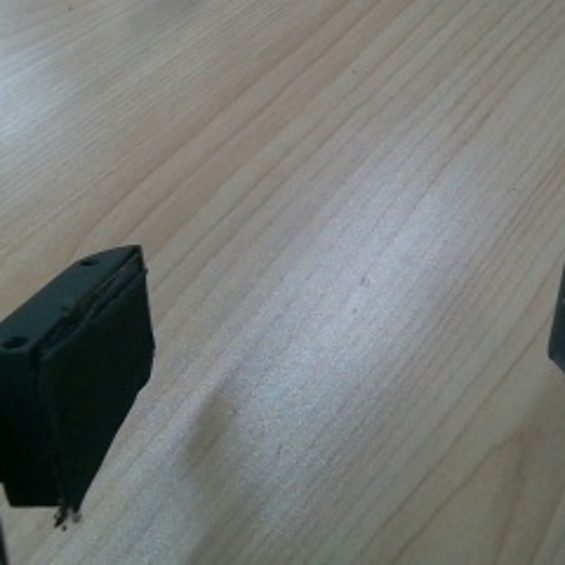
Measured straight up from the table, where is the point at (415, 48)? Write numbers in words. Zero inches
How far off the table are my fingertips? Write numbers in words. One inch
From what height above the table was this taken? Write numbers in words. Five inches
